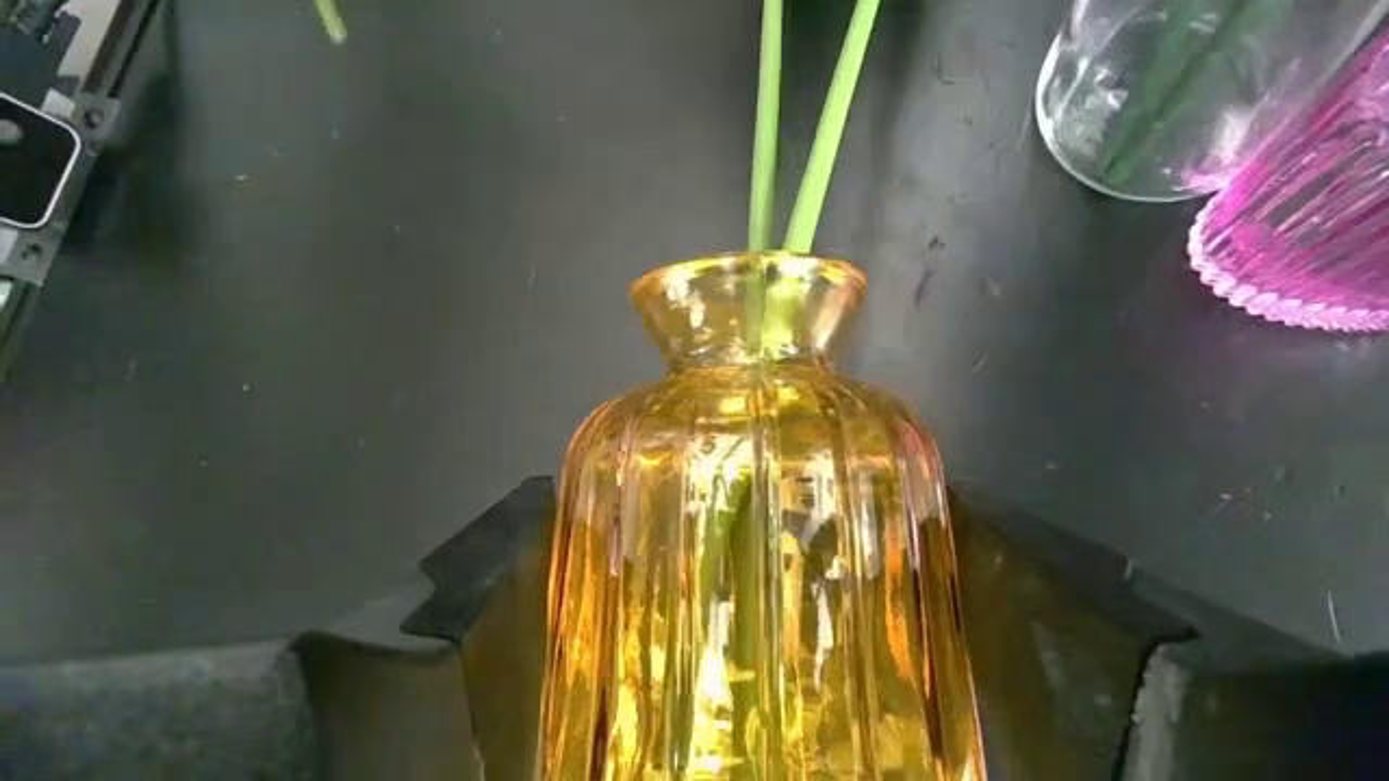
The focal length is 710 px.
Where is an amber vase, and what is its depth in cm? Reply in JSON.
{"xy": [760, 660], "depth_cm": 7.1}
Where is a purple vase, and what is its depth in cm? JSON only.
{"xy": [1290, 231], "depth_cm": 14.0}
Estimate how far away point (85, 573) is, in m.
0.24
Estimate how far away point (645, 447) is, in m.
0.08
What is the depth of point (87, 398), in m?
0.26
